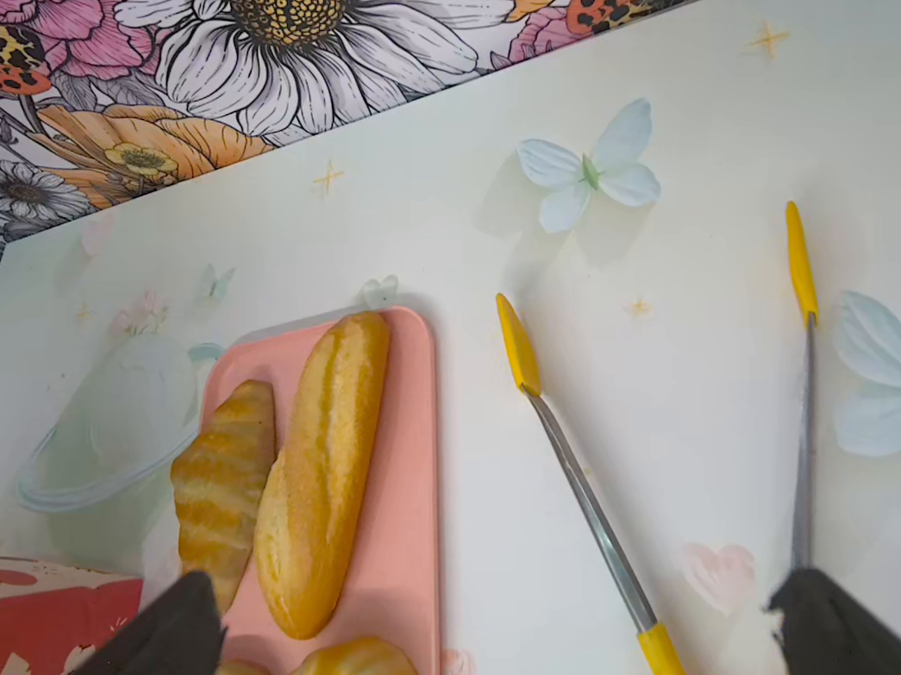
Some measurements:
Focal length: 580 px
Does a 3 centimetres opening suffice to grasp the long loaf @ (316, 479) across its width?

no

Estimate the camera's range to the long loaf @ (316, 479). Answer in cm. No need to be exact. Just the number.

38

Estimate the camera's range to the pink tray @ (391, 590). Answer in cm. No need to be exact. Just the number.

38

